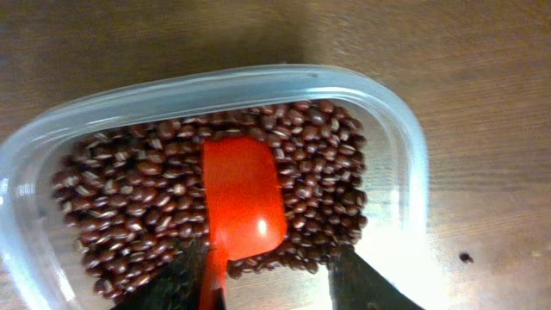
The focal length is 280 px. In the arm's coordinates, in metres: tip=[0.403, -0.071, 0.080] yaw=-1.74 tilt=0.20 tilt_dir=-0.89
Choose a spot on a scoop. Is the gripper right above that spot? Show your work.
Scoop: at (239, 171)
Spot straight below the gripper: (266, 226)
Offset right in the image: about -0.011 m
Offset up in the image: about 0.021 m
Image right, in the arm's axes = (cos(yaw), sin(yaw)) = (cos(-1.74), sin(-1.74)) = (-0.168, -0.986)
Image up, in the arm's axes = (-sin(yaw), cos(yaw)) = (0.986, -0.168)
Move = offset right * image right + offset up * image up = -0.011 * (-0.168, -0.986) + 0.021 * (0.986, -0.168) = (0.023, 0.007) m
New position = tip + move = (0.403, -0.071) + (0.023, 0.007) = (0.426, -0.064) m
Length of the move = sqrt(0.023^2 + 0.007^2) = 0.024 m
Lined up (within 0.02 m)? 0.024 >= 0.02, so no
